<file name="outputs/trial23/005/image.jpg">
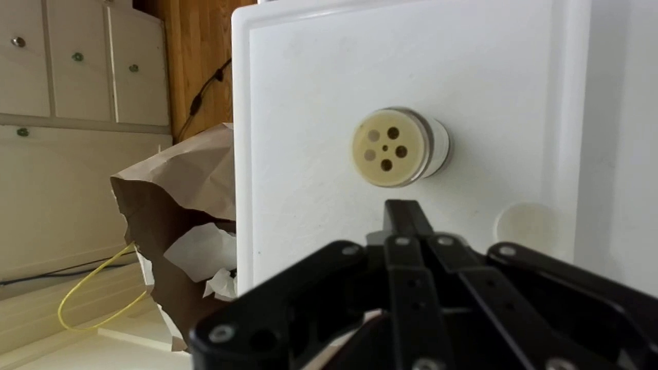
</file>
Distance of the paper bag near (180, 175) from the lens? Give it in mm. 544 mm
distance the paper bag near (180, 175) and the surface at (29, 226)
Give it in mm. 1045 mm
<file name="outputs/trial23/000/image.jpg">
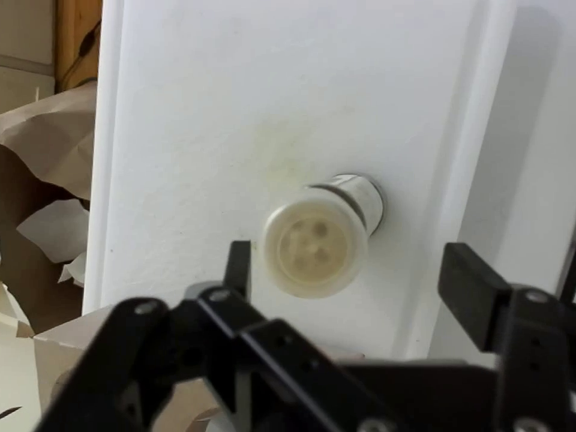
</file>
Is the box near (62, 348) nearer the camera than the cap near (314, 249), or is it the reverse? The cap
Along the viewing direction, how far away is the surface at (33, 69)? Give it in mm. 1566 mm
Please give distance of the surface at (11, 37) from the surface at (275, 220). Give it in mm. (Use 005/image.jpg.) 1376 mm
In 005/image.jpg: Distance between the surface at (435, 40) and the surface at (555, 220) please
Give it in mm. 154 mm
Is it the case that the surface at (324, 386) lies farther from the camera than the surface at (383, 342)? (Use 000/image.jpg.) Nope
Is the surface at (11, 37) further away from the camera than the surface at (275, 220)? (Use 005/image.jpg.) Yep
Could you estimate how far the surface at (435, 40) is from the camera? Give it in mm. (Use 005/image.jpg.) 281 mm
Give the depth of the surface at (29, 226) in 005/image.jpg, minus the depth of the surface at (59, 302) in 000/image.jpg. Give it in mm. 596 mm
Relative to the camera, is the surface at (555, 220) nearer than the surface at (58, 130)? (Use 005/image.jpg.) Yep
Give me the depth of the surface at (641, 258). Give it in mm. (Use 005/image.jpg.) 271 mm
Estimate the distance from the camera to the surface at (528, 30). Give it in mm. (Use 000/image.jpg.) 272 mm
